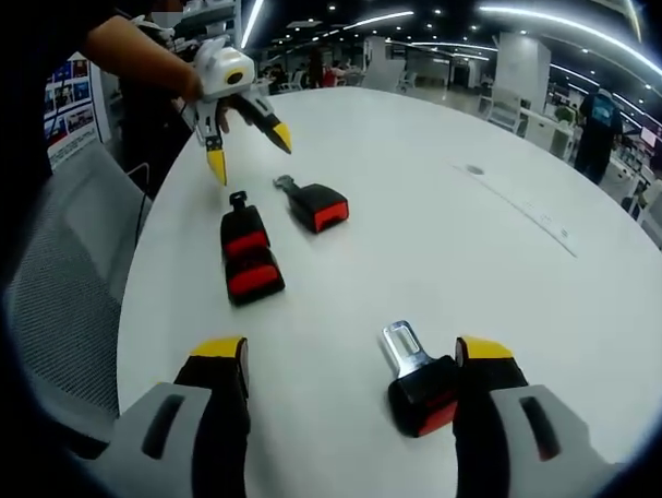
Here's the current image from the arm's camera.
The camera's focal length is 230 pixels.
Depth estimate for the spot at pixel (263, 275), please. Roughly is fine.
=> 8 inches, roughly.
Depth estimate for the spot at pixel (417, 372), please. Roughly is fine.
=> 5 inches, roughly.
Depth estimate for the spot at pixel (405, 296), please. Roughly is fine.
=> 8 inches, roughly.
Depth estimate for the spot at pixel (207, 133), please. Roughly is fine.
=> 10 inches, roughly.
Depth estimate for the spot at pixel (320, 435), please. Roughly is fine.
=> 5 inches, roughly.
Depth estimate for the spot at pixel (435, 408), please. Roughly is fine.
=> 4 inches, roughly.
